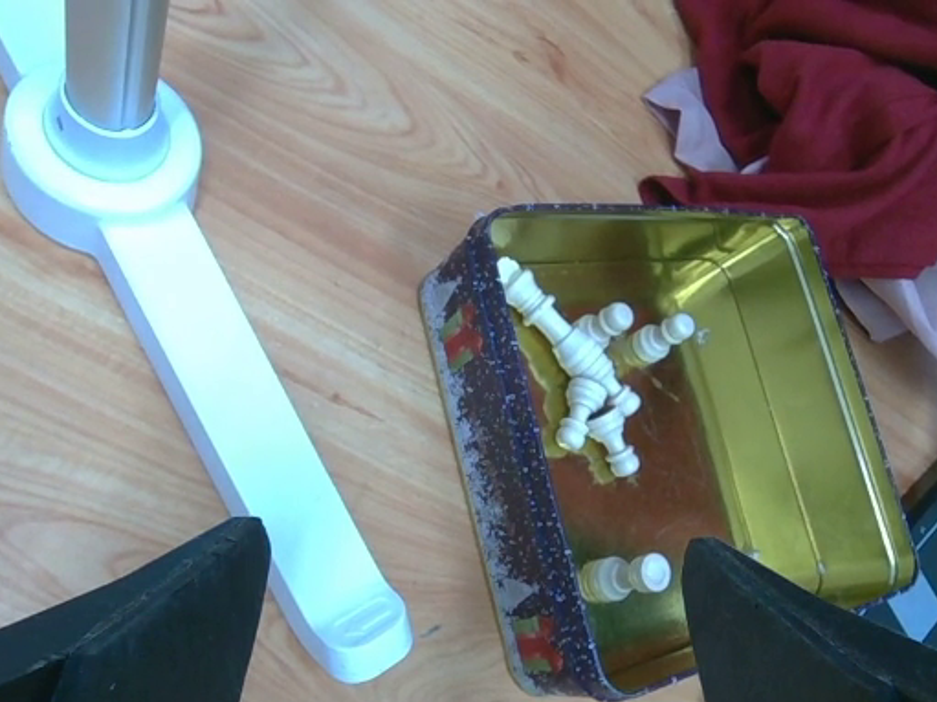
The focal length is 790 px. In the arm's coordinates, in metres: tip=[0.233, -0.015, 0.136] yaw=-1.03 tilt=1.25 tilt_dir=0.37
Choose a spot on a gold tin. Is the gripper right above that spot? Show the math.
Gold tin: pixel (750, 431)
Going straight down, the gripper lands at: (316, 610)
Offset right in the image ≈ 0.201 m
Offset up in the image ≈ 0.099 m
Image right, in the arm's axes = (cos(yaw), sin(yaw)) = (cos(-1.03), sin(-1.03)) = (0.515, -0.857)
Image up, in the arm's axes = (-sin(yaw), cos(yaw)) = (0.857, 0.515)
Move = offset right × image right + offset up × image up = 0.201 × (0.515, -0.857) + 0.099 × (0.857, 0.515) = (0.188, -0.121) m
New position = tip + move = (0.233, -0.015) + (0.188, -0.121) = (0.421, -0.136) m
Distance to move = √(0.188² + (-0.121)²) = 0.224 m
Lined up (within 0.02 m)? 0.224 ≥ 0.02, so no
